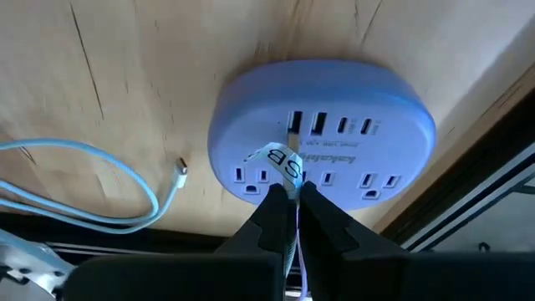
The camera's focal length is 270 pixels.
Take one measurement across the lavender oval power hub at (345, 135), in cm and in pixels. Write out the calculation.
Real size ≈ 10.2 cm
Edges: (210, 125), (435, 142)
Size in the image = sqrt((435 - 210)^2 + (142 - 125)^2) = 226 px
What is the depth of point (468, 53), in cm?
11.8
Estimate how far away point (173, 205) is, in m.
0.209
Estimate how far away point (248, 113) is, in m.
0.110
